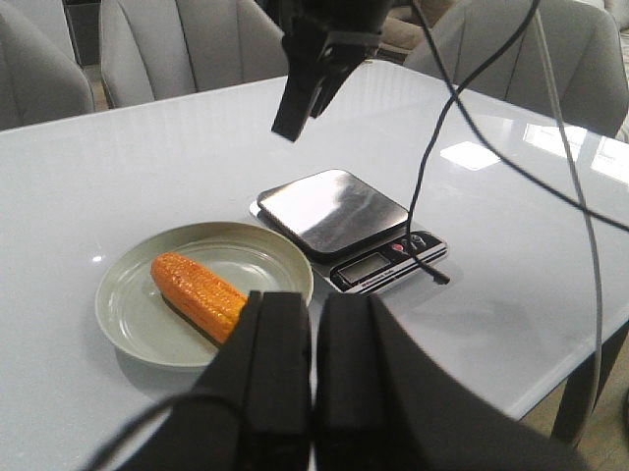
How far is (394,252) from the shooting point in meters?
0.505

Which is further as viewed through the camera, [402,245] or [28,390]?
[402,245]

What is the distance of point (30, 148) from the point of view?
73.9 centimetres

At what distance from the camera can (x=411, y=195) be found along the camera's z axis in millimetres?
653

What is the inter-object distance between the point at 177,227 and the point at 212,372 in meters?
0.463

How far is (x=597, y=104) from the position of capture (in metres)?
1.024

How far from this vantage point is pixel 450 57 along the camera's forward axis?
1149 millimetres

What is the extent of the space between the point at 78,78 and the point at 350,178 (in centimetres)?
68.1

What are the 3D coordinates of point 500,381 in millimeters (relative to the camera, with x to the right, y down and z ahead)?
(155, 140, 406)

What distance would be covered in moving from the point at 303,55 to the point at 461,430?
30.1 cm

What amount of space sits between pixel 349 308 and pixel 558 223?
584 millimetres

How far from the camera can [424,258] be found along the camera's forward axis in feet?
1.642

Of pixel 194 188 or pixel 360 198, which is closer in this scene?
pixel 360 198

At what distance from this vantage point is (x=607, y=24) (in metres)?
0.988

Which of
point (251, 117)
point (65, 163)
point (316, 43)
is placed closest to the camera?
point (316, 43)

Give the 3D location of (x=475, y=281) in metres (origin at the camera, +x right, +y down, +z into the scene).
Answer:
(0.168, 0.071, 0.510)

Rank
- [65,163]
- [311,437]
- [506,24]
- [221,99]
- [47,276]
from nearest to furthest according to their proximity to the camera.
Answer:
[311,437]
[47,276]
[65,163]
[221,99]
[506,24]

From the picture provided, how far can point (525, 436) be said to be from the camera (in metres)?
0.062

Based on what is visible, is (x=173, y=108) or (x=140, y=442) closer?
(x=140, y=442)

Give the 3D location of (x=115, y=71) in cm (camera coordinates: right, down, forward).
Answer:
(-42.9, -30.6, 104.2)

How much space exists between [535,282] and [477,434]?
49.8cm

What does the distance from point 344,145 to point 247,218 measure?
255 millimetres

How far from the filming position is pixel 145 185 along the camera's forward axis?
0.655 metres
